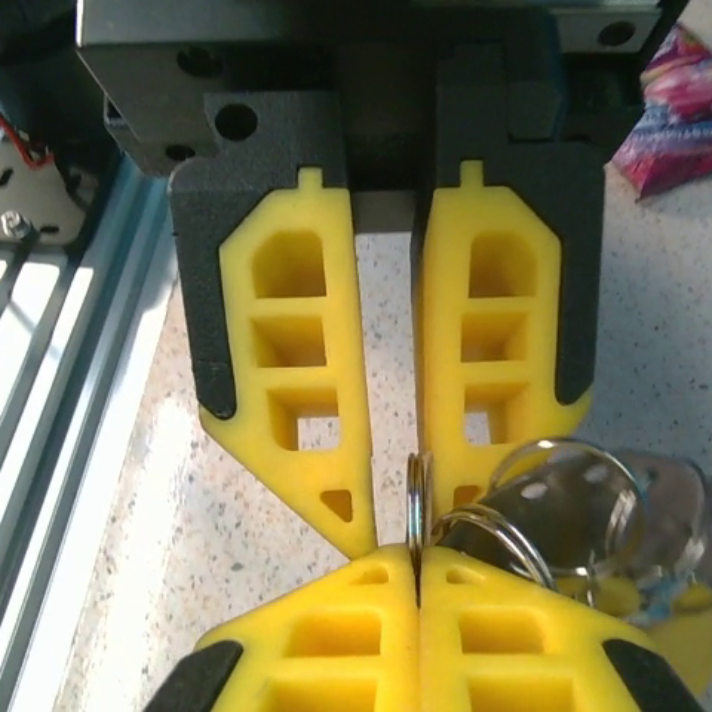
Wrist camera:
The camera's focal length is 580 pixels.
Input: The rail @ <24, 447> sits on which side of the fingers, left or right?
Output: left
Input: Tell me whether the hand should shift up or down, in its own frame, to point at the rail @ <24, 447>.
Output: down
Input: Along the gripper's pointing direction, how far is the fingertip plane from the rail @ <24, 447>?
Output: ~16.2cm
